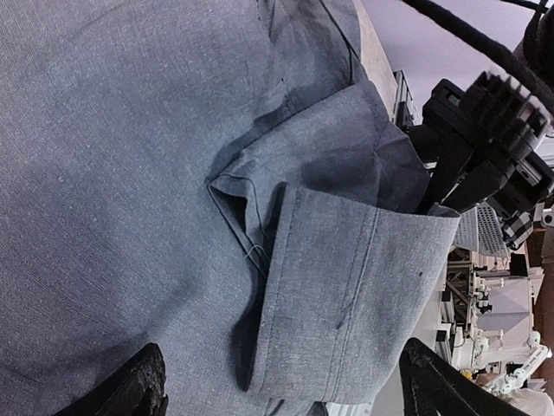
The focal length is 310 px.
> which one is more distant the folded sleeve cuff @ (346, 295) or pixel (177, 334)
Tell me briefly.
The farther one is the folded sleeve cuff @ (346, 295).
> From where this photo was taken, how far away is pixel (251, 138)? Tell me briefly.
Its depth is about 6.1 in.
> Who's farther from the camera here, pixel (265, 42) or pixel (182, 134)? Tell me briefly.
pixel (265, 42)
